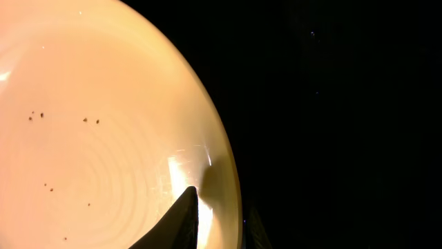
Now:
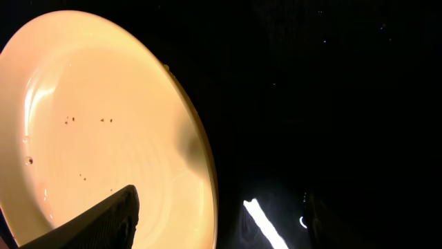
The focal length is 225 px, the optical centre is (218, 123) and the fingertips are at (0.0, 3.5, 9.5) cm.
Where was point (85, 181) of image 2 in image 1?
[52, 192]
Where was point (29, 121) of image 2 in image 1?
out of view
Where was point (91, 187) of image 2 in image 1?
[61, 200]
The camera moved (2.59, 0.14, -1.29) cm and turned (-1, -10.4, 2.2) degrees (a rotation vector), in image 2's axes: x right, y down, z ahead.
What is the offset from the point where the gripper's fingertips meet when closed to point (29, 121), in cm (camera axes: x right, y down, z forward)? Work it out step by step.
Match in image 1: out of view, so can't triangulate
Depth by eye ~ 15.7 cm
Right of the camera ~ -13.4 cm
Down from the camera ~ -0.2 cm
Offset = (right, down, depth) - fingertips = (-13.4, -0.2, 15.7) - (0.0, 3.5, 9.5) = (-13.4, -3.7, 6.2) cm
Between the fingers? no
